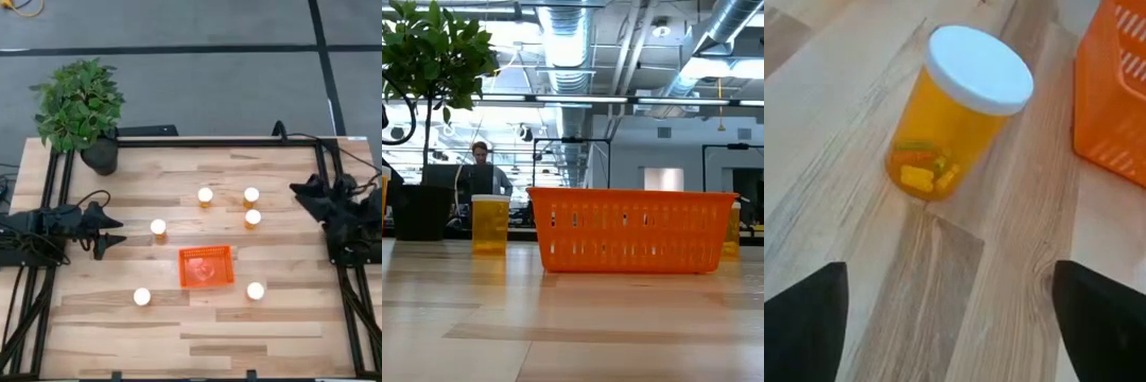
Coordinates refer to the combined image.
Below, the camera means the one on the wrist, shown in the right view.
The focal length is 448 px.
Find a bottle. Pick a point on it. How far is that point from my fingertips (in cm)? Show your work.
Where the fingertips would meet: at (956, 282), depth ≈ 11.0 cm
Bottle: at (955, 113), depth ≈ 17.0 cm
Forward = object depth − fingertip depth = 17.0 − 11.0 = 6.0 cm
Right of the fingertips ≈ 0.5 cm
Down from the fingertips ≈ -5.4 cm
Total distance = √(forward² + right² + down²) = √(6.0² + 0.5² + (-5.4)²) = 8.1 cm
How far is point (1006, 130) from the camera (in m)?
0.268
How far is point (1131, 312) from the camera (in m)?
0.075
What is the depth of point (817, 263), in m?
0.173
